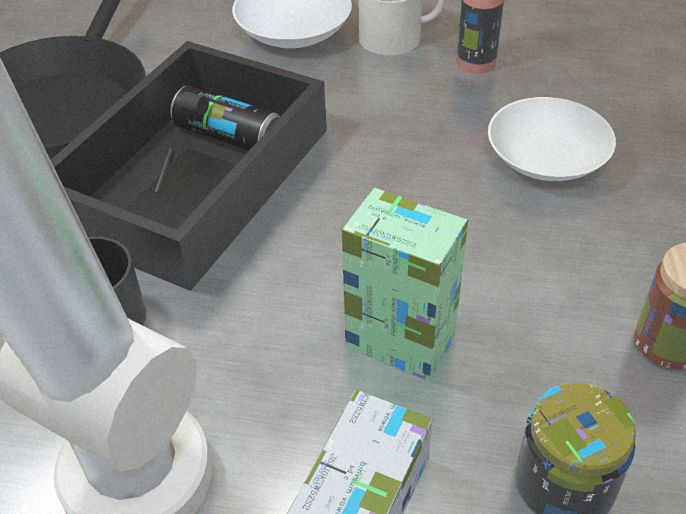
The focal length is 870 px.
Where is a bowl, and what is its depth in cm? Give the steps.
Pixel: (551, 138)
Edge pixels: (489, 139), (614, 139)
Size in pixels = 614 - 489 = 125 px
Actual size ≈ 14.7 cm
Distance = focal length · actual size / size in pixels = 870 · 14.7 / 125 = 102.3 cm
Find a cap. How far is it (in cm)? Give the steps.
Pixel: (194, 103)
Edge pixels: (180, 100), (208, 106)
Size in pixels = √((208 - 180)² + (106 - 100)²) = 29 px
Actual size ≈ 3.3 cm
Distance = focal length · actual size / size in pixels = 870 · 3.3 / 29 = 99.0 cm
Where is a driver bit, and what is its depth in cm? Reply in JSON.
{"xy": [163, 170], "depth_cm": 102.7}
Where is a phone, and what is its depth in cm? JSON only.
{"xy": [181, 188], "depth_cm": 100.8}
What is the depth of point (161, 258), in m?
0.898
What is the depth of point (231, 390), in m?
0.826
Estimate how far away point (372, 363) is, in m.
0.844
